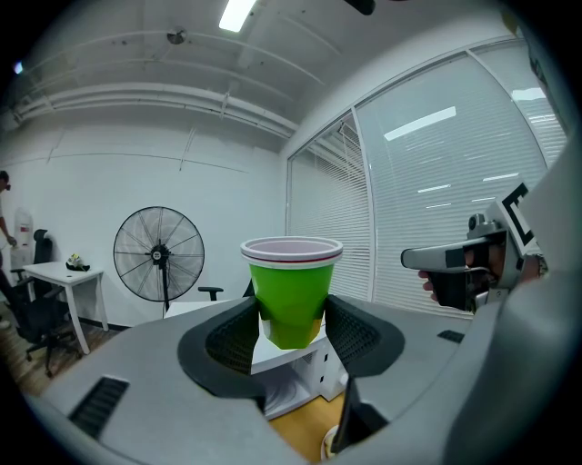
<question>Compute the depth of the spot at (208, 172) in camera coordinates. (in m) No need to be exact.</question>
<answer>1.69 m or so.</answer>
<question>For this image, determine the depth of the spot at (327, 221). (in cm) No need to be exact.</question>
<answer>Close to 130 cm.</answer>
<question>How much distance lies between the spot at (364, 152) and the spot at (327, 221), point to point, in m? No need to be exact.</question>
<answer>They're about 0.69 m apart.</answer>
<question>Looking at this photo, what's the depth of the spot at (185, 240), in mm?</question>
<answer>Maybe 1071 mm.</answer>
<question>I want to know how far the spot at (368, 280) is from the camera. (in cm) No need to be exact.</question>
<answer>89 cm or so.</answer>
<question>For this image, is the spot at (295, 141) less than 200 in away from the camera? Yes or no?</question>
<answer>Yes</answer>
